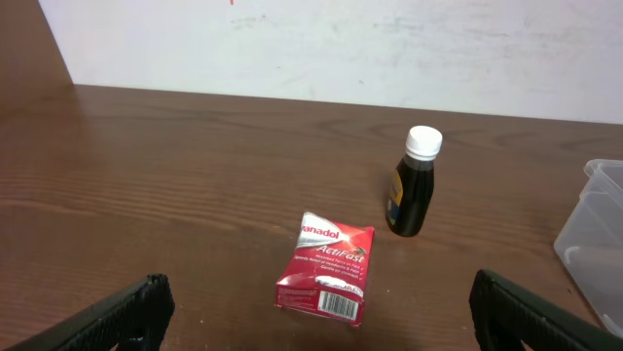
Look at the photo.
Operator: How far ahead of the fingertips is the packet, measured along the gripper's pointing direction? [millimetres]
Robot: 111 mm
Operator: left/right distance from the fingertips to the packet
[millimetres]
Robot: right by 6 mm
